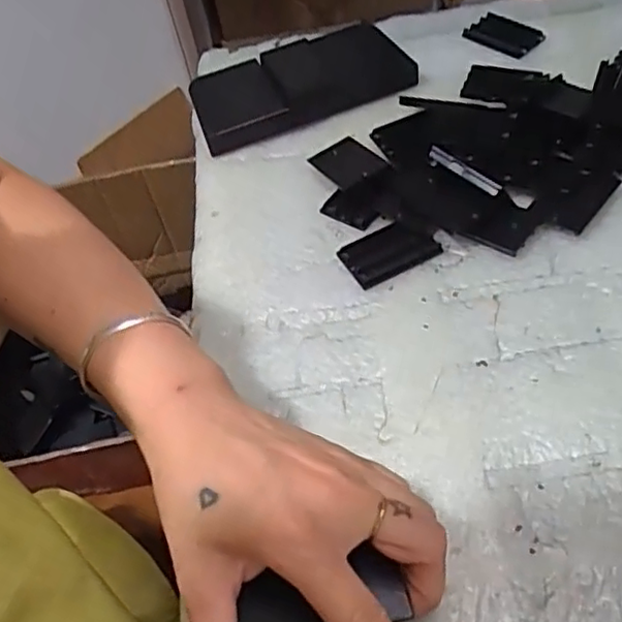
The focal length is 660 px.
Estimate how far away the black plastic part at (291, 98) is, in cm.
50.5
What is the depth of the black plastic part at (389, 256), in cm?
40.4
